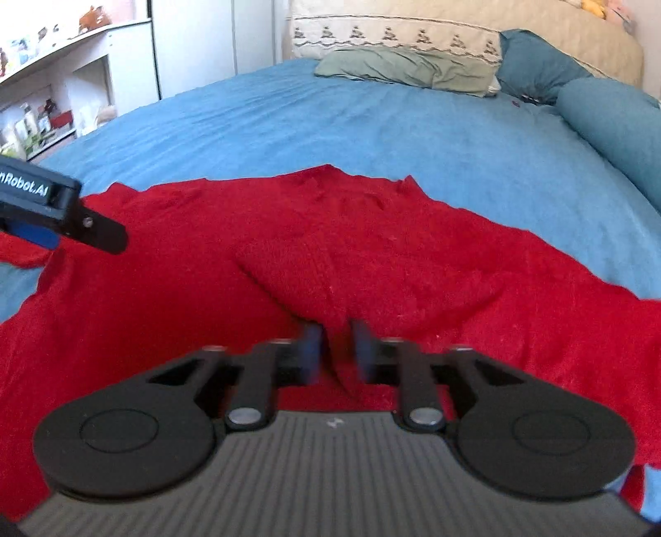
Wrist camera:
estimated depth of the spot at pixel (519, 272) ... 19cm.
camera distance the spot at pixel (244, 90) minus the spot at pixel (111, 126) ... 21cm.
viewer distance to the spot at pixel (394, 279) ... 18cm.
